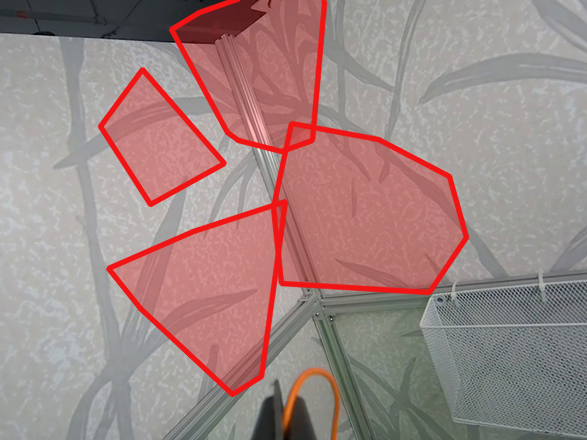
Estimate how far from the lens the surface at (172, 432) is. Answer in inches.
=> 19.8 inches
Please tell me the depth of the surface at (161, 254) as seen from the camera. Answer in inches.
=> 21.9 inches
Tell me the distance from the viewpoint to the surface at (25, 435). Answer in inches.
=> 15.3 inches
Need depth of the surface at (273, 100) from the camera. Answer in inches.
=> 28.7 inches
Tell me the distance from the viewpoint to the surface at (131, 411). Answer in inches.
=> 19.0 inches
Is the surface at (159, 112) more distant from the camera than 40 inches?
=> no
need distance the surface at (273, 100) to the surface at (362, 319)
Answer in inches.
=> 18.9 inches
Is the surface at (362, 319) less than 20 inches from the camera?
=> no
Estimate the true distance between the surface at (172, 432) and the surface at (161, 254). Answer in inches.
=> 9.4 inches
